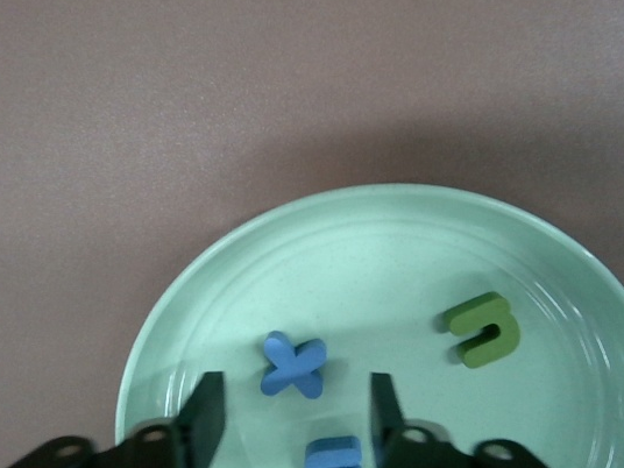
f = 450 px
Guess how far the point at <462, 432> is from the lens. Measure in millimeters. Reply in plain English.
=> From where the picture was taken, the point at <462, 432> is about 182 millimeters away.
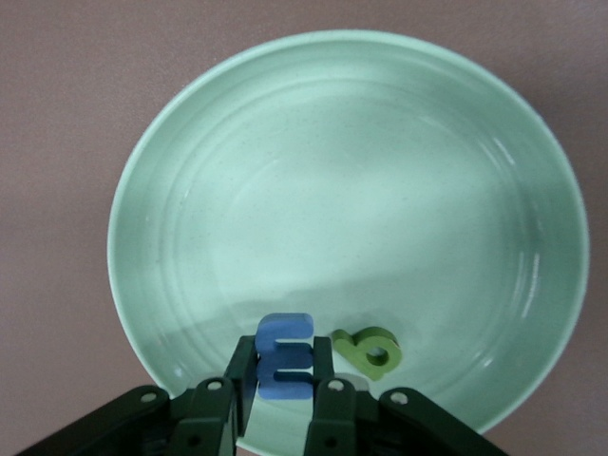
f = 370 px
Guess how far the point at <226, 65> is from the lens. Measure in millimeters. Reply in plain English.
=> From where the picture was taken, the point at <226, 65> is about 131 millimeters away.
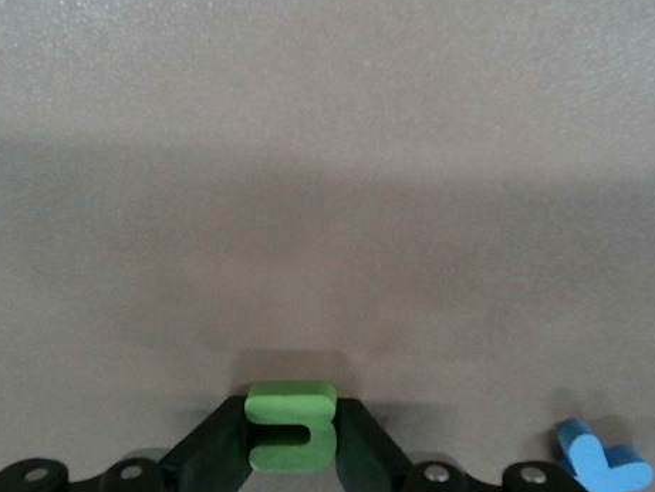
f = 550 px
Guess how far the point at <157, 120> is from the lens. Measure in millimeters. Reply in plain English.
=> From where the picture was taken, the point at <157, 120> is about 134 millimeters away.
